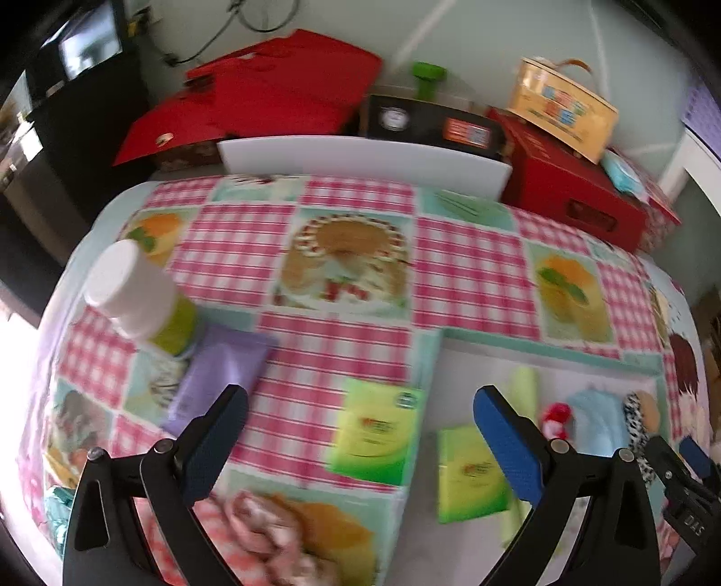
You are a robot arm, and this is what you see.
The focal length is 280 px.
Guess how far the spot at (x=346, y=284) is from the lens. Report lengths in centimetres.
22.5 centimetres
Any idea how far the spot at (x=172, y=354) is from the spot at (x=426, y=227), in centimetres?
25.1 centimetres
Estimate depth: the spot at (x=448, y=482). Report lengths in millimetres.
131 millimetres
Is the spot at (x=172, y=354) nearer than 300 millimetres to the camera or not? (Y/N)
Y
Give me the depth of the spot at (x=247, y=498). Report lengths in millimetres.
133 millimetres
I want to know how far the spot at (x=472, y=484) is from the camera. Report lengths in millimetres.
129 millimetres
